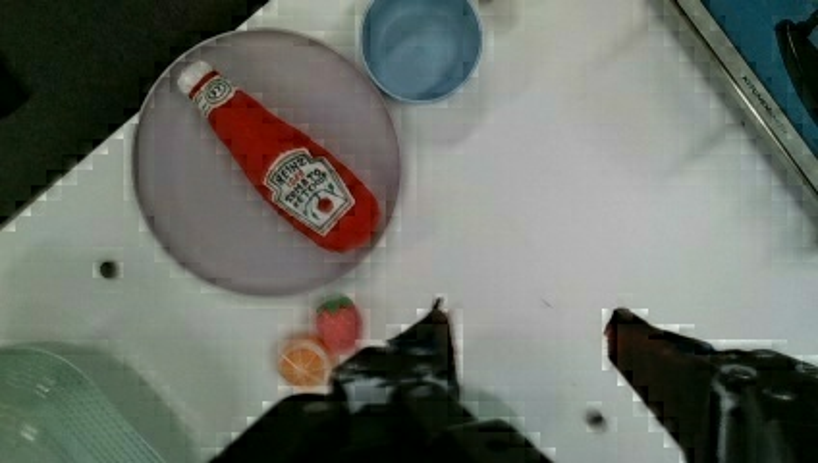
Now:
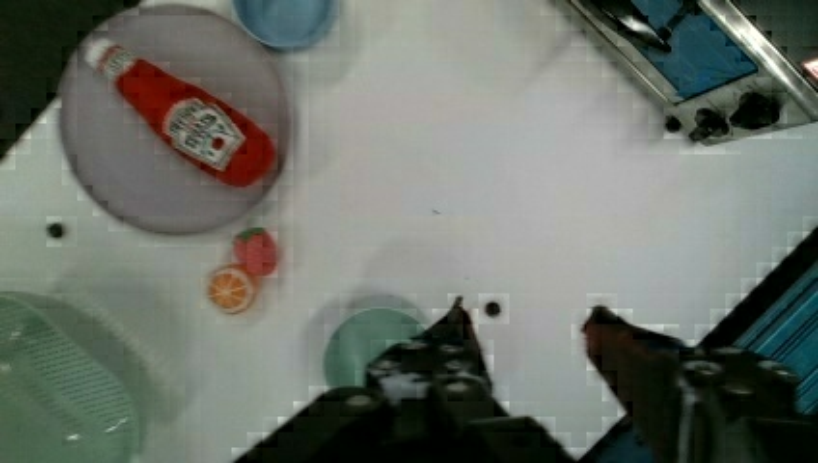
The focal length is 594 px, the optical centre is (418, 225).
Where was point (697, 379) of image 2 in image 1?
on the gripper
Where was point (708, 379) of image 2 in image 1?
on the gripper
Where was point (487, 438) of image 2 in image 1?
on the gripper
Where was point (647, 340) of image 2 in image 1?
on the gripper
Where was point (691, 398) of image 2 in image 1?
on the gripper
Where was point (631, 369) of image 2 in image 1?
on the gripper
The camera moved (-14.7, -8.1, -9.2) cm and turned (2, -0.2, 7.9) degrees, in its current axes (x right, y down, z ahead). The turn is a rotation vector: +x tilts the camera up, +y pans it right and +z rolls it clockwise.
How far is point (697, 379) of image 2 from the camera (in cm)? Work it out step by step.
Same point in image 1: it moves with the camera, so can't triangulate
Depth by eye ≈ 11.8 cm
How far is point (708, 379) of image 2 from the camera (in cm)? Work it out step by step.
Same point in image 1: it moves with the camera, so can't triangulate
Depth by eye ≈ 11.7 cm
